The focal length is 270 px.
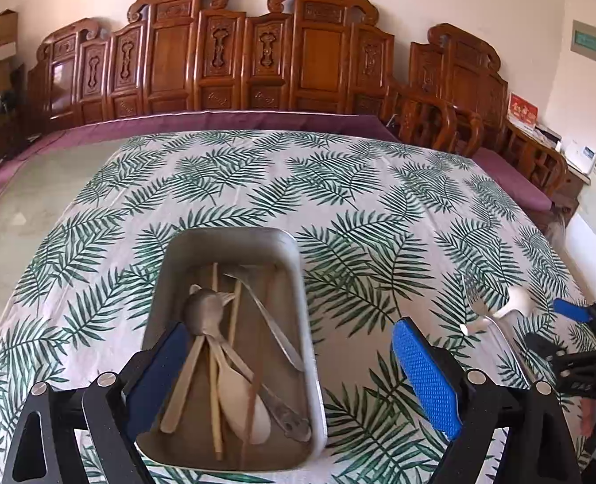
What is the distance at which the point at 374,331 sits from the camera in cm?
25.0

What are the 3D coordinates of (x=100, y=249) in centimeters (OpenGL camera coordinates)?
(-25.5, -0.8, -28.4)

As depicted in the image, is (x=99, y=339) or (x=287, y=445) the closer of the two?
(x=287, y=445)

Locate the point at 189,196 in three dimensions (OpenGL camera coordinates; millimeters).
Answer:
(-163, 69, -384)

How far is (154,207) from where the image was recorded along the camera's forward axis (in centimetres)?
35.9

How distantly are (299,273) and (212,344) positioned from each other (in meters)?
0.096

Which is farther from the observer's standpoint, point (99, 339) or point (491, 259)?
point (491, 259)

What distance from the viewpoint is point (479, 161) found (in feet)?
3.114

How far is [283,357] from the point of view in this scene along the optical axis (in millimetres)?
220

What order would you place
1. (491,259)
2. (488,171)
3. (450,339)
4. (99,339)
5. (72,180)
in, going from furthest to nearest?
(488,171) → (72,180) → (491,259) → (450,339) → (99,339)

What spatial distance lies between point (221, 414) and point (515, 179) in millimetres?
1362

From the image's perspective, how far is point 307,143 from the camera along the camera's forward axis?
1.871ft

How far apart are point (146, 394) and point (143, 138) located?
657 millimetres

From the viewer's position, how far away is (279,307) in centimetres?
25.8

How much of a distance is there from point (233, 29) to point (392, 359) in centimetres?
134.6

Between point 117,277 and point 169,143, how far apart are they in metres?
0.387

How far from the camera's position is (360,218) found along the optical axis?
0.384 meters

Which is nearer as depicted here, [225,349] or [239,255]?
[225,349]

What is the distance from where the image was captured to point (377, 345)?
0.238 metres

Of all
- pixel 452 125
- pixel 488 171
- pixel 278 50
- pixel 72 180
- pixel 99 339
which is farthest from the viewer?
pixel 278 50

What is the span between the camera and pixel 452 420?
59 millimetres

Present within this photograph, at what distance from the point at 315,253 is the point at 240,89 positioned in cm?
107.0

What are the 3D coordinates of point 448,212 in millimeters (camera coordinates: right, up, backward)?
(268, 53, -431)
